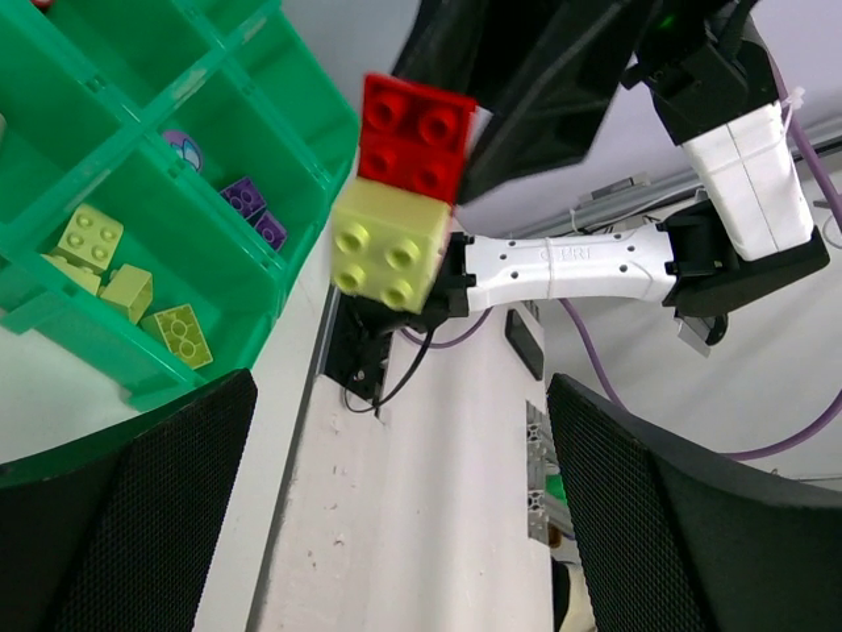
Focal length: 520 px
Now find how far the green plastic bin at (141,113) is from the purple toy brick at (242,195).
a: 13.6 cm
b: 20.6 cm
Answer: a: 13.6 cm
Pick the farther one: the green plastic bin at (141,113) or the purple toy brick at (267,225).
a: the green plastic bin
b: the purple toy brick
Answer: b: the purple toy brick
